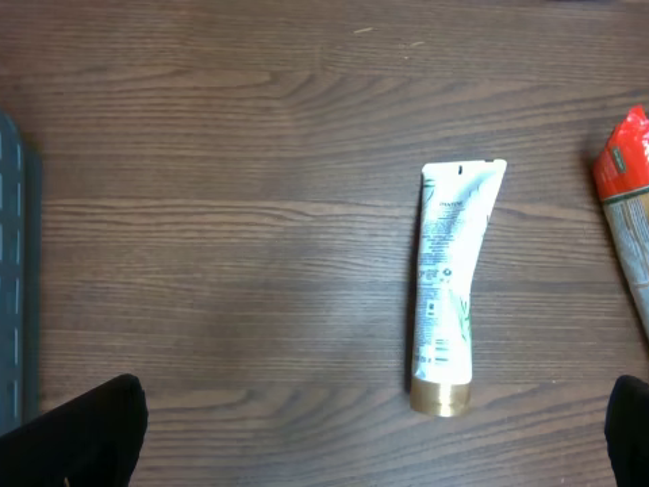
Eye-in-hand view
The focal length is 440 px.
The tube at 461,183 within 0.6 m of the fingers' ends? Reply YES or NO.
YES.

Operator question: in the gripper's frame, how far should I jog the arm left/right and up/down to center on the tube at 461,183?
Right by 0.078 m; down by 0.045 m.

